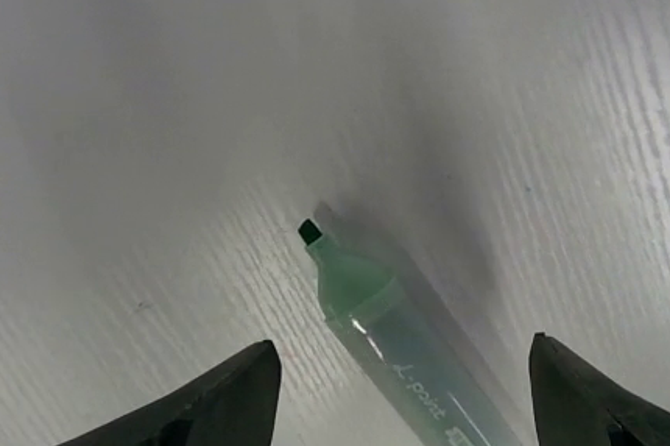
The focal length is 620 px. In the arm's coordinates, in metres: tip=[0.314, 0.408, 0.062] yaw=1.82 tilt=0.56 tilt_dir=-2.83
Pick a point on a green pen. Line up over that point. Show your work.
Green pen: at (407, 359)
Spot straight below the gripper: (411, 303)
Error right in the image ≈ -0.001 m
Error up in the image ≈ -0.017 m
Image right, in the arm's axes = (cos(yaw), sin(yaw)) = (cos(1.82), sin(1.82)) = (-0.247, 0.969)
Image up, in the arm's axes = (-sin(yaw), cos(yaw)) = (-0.969, -0.247)
Move = error right × image right + error up × image up = -0.001 × (-0.247, 0.969) + (-0.017) × (-0.969, -0.247) = (0.017, 0.003) m
New position = tip + move = (0.314, 0.408) + (0.017, 0.003) = (0.331, 0.411) m
Length of the move = √(0.017² + 0.003²) = 0.017 m
Lined up already (within 0.02 m)? 0.017 < 0.02, so yes
